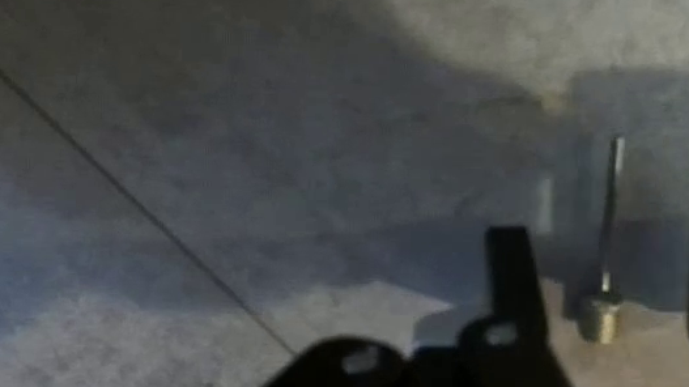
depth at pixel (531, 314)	13 centimetres.
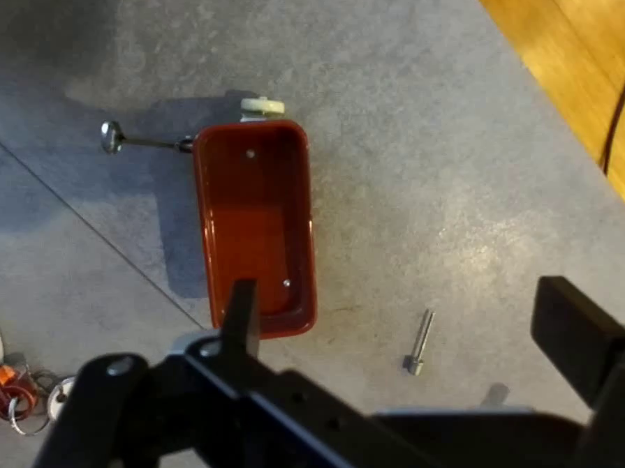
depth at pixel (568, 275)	30 centimetres.
